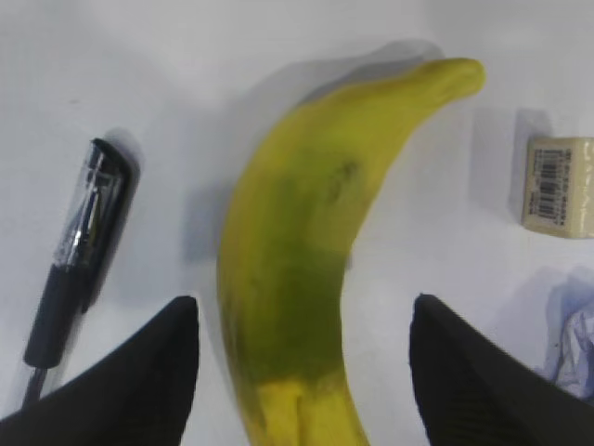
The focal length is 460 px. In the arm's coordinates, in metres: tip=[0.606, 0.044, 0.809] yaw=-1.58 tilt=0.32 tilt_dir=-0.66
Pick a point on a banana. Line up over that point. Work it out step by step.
Banana: pixel (320, 250)
Where the gripper would land: (305, 328)
Error right in the image ≈ 0.002 m
Error up in the image ≈ 0.022 m
Image right, in the arm's axes = (cos(yaw), sin(yaw)) = (cos(-1.58), sin(-1.58)) = (-0.009, -1.000)
Image up, in the arm's axes = (-sin(yaw), cos(yaw)) = (1.000, -0.009)
Move = error right · image right + error up · image up = 0.002 · (-0.009, -1.000) + 0.022 · (1.000, -0.009) = (0.022, -0.002) m
Target = tip + move = (0.606, 0.044) + (0.022, -0.002) = (0.628, 0.042) m
Length of the move = √(0.022² + (-0.002)²) = 0.022 m
Lined up to begin with (within 0.02 m)? 0.022 ≥ 0.02, so no
